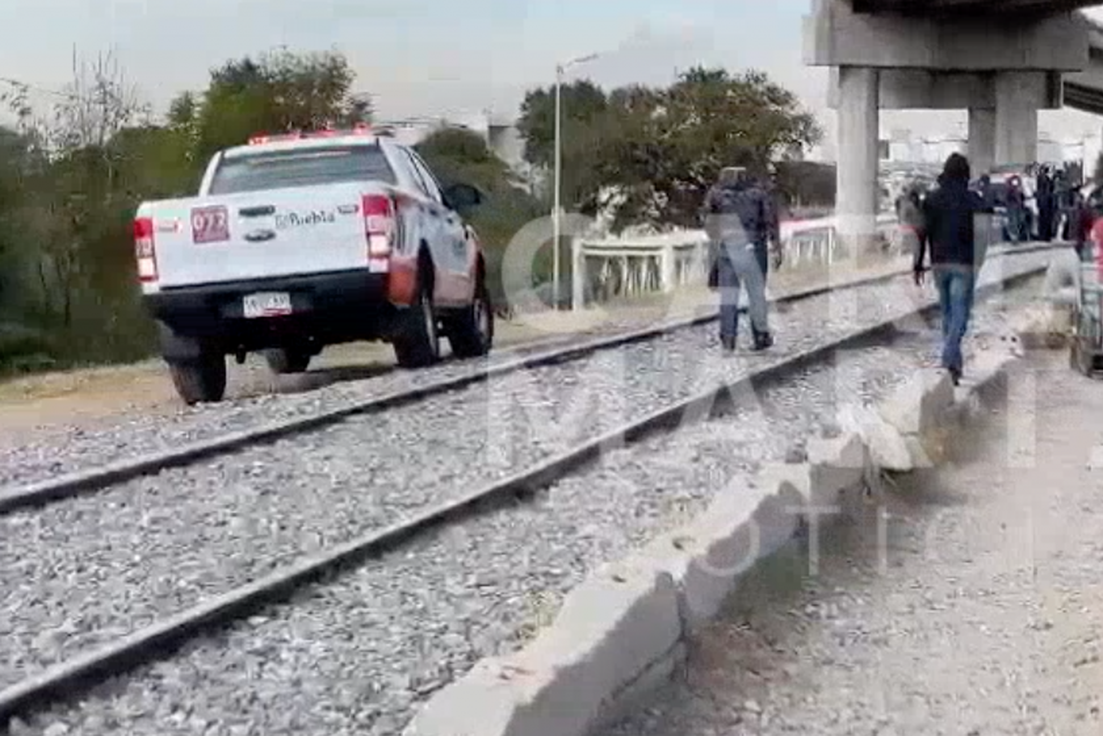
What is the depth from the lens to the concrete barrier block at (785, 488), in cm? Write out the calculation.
Edges: (793, 463), (793, 514)
True size parallel to the image plane ~ 23.7 cm
Apparent size = 514 - 463 = 51 px
Focal length ~ 2100 px
Depth = focal length * true size / apparent size = 2100 * 23.7 / 51 = 975.9 cm
